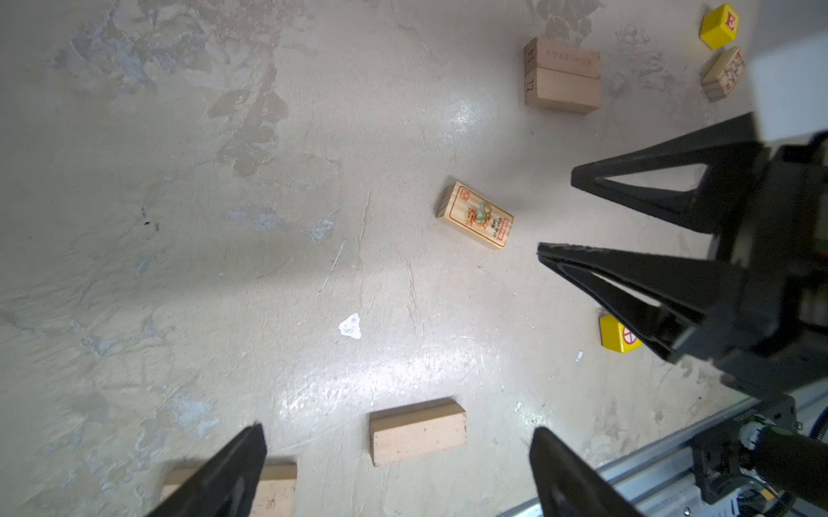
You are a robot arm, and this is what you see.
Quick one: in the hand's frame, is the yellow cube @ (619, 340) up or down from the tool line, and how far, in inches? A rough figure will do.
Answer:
down by 4
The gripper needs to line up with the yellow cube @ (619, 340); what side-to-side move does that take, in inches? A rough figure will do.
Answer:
right by 8
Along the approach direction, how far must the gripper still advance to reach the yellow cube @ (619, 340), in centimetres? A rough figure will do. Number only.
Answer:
14
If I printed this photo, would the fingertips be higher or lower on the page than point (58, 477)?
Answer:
higher
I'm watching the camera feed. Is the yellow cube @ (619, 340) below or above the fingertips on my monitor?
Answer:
above
